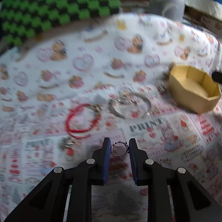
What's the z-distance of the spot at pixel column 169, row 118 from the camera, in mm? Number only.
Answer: 154
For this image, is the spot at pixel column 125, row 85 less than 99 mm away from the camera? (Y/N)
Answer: N
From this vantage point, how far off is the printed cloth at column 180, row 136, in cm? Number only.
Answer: 13.0
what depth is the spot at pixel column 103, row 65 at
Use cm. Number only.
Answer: 18.2
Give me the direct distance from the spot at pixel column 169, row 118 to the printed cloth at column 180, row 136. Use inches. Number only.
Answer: 1.4
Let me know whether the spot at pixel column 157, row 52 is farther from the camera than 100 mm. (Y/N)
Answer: Y
